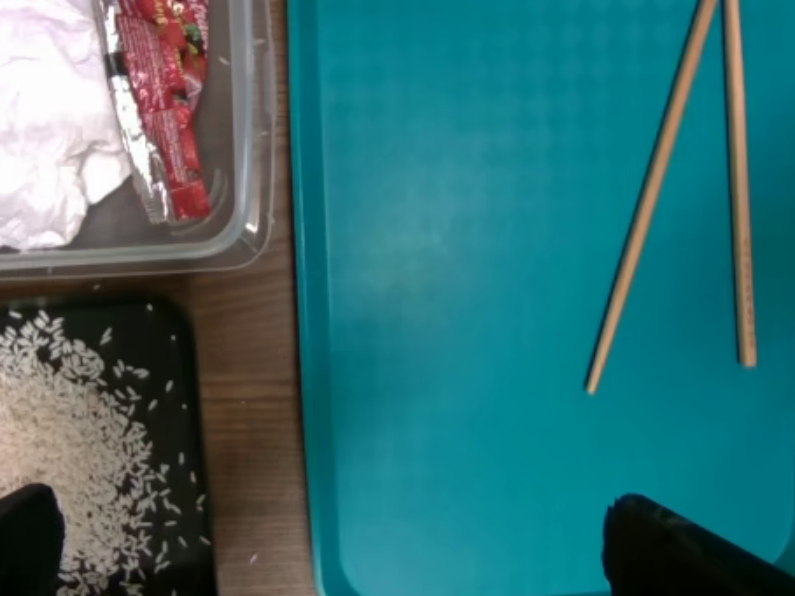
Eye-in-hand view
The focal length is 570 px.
> By how much, and which way, is the teal tray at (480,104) off to the side of the gripper, in millimeters? Number only. Count right as positive.
78
> What vertical jog, in the gripper's own frame, puts the fingertips in line with the teal tray, in millimeters? Number only. Use signs: + is down.
-40
> In gripper-forward terms, how far away is the teal tray from the tips, in millimeters? Number only.
253
